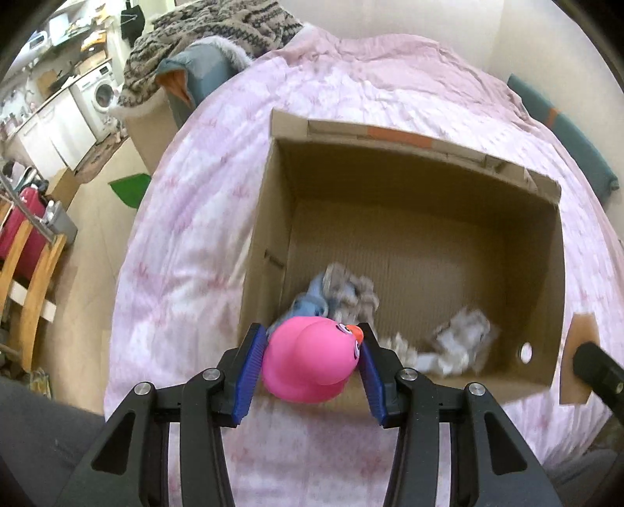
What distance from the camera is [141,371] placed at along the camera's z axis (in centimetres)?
19.8

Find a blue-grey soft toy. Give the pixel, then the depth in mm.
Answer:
(335, 293), 200 mm

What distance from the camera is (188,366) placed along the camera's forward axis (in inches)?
8.42

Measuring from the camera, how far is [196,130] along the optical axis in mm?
319

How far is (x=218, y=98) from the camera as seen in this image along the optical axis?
13.86 inches

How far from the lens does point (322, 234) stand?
252 millimetres

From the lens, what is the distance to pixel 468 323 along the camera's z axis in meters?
0.20

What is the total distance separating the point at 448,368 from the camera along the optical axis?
19.2 cm

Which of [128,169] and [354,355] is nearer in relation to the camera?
[354,355]

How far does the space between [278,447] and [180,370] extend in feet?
0.42

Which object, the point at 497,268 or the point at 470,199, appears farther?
the point at 497,268

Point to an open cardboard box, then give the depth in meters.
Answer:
[265, 233], 0.169 meters

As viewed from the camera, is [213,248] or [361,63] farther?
[361,63]

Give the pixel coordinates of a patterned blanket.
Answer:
[205,32]

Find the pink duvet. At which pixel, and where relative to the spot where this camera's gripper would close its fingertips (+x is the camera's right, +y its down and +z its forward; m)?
[194,233], offset (-0.147, -0.075, 0.152)

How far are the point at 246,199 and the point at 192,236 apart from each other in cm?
8.9

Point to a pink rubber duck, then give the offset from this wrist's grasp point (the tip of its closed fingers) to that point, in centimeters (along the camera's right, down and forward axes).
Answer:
[309,360], offset (0.0, 0.2, -4.2)

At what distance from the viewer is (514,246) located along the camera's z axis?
0.21 metres

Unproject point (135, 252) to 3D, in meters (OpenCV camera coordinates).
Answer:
(-0.234, -0.017, 0.262)

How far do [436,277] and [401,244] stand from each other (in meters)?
0.05

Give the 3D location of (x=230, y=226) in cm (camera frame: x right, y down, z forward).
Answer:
(-10.1, -5.0, 29.1)

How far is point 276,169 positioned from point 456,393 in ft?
0.59
